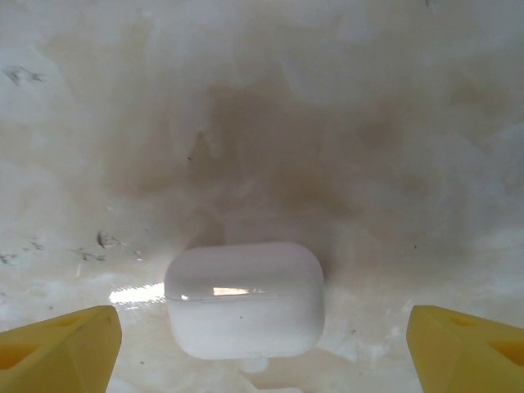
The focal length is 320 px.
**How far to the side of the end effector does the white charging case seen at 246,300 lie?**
0.2 inches left.

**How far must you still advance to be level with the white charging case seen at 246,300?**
Around 0.7 inches.

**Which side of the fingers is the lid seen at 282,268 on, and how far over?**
0.3 inches right.

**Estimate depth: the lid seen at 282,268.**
Around 4.5 inches.

